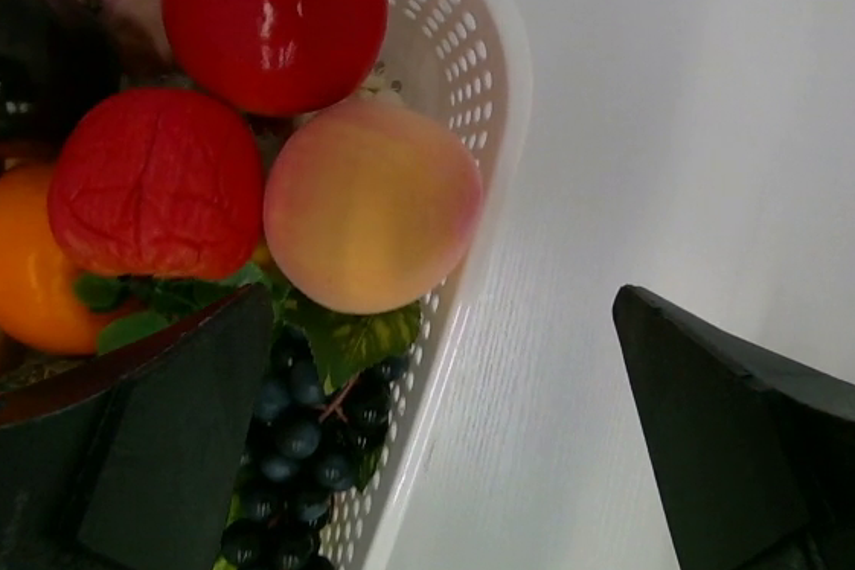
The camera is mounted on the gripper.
Q1. If the red crinkled ball seen at <156, 189> is dragged toward the peach ball seen at <372, 204>, which side of the red crinkled ball seen at <156, 189> trails, right or left?
A. left
B. right
A1. A

Q2. Drag the red crinkled ball seen at <156, 189> horizontally toward the nearest side edge of the frame. Which of its sides is at the back, right or left?
A. left
B. right
A2. B

Q3. Turn this picture through a half turn: is the orange ball seen at <20, 275> then on the left or right of it?
A. right
B. left
A3. A

Q4. Turn the image a quarter turn counterclockwise. Which of the orange ball seen at <20, 275> or the red crinkled ball seen at <156, 189> would then be further right?
A. the red crinkled ball
B. the orange ball
A4. B

Q5. Suppose the peach ball seen at <372, 204> is centered in the frame; which way should the camera turn to center the orange ball seen at <20, 275> instead, left or right?
A. right
B. left
A5. B

